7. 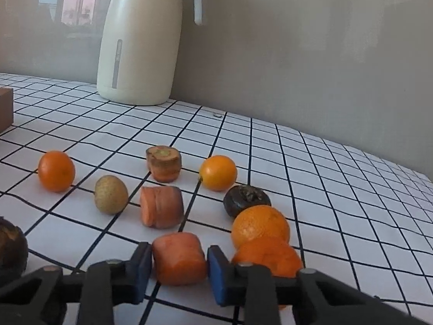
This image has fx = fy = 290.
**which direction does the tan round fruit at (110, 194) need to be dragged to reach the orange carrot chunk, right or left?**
right

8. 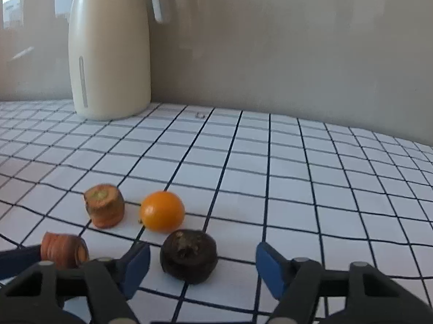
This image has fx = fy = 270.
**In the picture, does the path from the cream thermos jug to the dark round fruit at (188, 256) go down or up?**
down

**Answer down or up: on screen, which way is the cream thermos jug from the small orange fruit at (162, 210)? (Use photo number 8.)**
up

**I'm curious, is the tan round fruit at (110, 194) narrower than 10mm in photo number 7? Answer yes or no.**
no

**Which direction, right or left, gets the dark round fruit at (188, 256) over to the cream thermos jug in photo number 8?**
left

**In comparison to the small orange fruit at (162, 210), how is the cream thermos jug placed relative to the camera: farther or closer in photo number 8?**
farther

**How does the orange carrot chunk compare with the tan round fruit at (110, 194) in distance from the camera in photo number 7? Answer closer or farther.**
closer

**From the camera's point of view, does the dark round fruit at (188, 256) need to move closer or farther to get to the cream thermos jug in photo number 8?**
farther

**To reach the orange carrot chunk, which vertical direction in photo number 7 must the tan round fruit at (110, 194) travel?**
down

